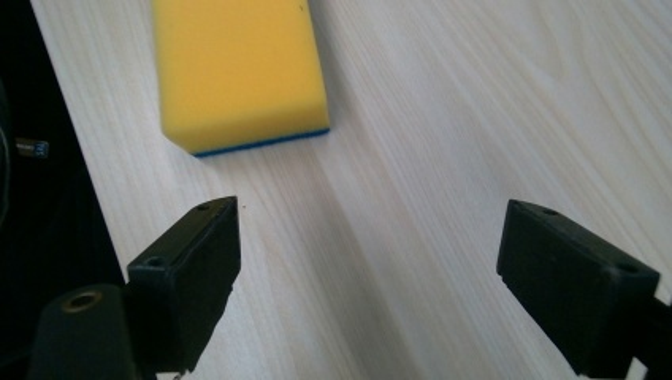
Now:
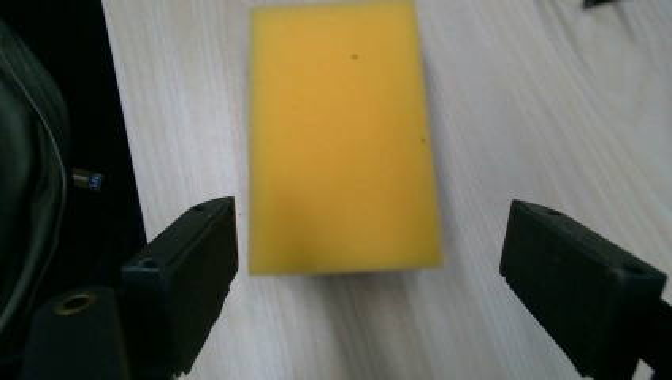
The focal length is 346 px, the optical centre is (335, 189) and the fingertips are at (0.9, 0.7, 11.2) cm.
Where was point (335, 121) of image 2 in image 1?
out of view
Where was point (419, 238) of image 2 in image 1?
[304, 79]
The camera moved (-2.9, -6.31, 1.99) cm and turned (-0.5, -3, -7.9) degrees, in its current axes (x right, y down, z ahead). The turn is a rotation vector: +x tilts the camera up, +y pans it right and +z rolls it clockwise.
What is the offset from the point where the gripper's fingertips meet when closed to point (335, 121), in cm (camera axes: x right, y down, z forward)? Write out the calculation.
Same point in image 1: out of view, so can't triangulate
Depth by eye ≈ 13.2 cm
Right of the camera = (x - centre x) * depth / focal length = (335 - 335) * 13.2 / 346 = 0.0 cm
Down from the camera = (y - centre y) * depth / focal length = (121 - 189) * 13.2 / 346 = -2.6 cm
From the fingertips = (right, down, depth) - fingertips = (0.0, -2.6, 13.2) - (0.9, 0.7, 11.2) = (-0.9, -3.3, 2.0) cm
Would the fingertips close on that exact spot? no
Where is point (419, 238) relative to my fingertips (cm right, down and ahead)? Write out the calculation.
Same point in image 1: (304, 79)
Lens distortion: small
Without the rotation = (304, 79) rotated by (0.5, 3, 7.9) degrees = (338, 74)
Shift in y = 74 - 238 = -164 px
Pixels from centre = 74 - 189 = -115 px
Depth = (focal length * move down - pixels from centre * move ahead) / shift = (346 * (-6.31) - (-115) * 1.99) / (-164) = (-2183.26 - (-228.85)) / (-164) = -1954.41 / (-164) = 11.9 cm
Right of the camera = (x - centre x) * depth / focal length = (419 - 335) * 11.9 / 346 = 2.9 cm
Down from the camera = (y - centre y) * depth / focal length = (238 - 189) * 11.9 / 346 = 1.7 cm
From the fingertips = (right, down, depth) - fingertips = (2.9, 1.7, 11.9) - (0.9, 0.7, 11.2) = (2.0, 1.0, 0.7) cm
Would the fingertips close on that exact spot? maybe
